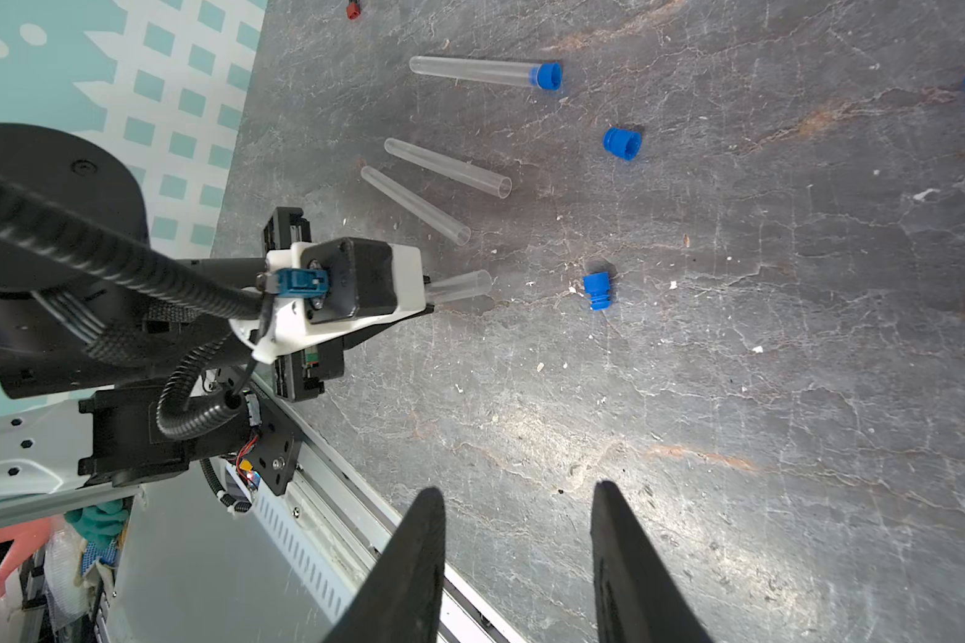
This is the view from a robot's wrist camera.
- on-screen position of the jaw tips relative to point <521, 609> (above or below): Above.
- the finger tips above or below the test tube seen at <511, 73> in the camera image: Below.
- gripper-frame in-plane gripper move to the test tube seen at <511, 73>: Left 0.3 cm and up 8.1 cm.
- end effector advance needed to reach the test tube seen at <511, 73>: 29.4 cm.
